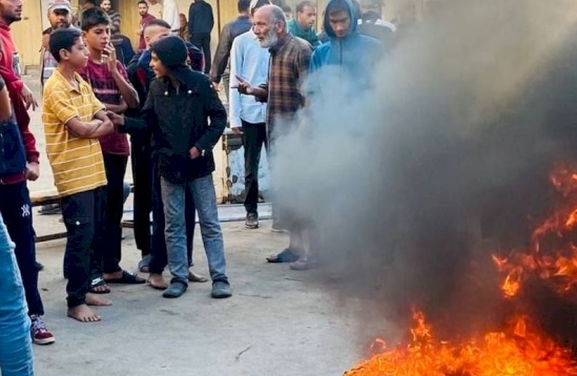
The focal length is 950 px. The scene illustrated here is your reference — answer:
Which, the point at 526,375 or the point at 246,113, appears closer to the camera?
the point at 526,375

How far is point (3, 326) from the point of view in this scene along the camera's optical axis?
167 inches

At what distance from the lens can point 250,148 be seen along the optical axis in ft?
29.1

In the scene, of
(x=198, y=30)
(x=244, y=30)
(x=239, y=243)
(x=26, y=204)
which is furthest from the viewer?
(x=198, y=30)

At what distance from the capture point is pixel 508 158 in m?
4.37

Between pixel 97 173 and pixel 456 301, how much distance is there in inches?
116

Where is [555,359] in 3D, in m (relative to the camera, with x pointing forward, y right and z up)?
(4.34, 1.22, -0.79)

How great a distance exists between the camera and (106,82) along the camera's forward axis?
710 centimetres

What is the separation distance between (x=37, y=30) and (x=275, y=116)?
63.6ft

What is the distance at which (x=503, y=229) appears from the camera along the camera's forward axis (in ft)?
14.3

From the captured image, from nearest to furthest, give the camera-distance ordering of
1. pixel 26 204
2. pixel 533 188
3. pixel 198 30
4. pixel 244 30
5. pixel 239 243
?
pixel 533 188 < pixel 26 204 < pixel 239 243 < pixel 244 30 < pixel 198 30

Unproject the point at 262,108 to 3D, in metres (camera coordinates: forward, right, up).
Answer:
(8.81, -0.24, 0.73)

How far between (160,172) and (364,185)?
2.39 metres

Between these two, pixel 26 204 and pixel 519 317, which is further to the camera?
pixel 26 204

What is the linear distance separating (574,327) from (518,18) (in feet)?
4.88

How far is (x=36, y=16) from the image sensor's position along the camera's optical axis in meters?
25.4

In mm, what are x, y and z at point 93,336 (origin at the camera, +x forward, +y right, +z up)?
(6132, -1239, -943)

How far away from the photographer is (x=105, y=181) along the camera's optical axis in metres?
6.54

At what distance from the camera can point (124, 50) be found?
10013mm

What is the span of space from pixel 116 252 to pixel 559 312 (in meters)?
4.02

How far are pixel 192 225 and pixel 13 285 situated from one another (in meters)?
3.18

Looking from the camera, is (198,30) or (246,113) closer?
(246,113)

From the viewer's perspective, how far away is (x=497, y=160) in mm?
4387
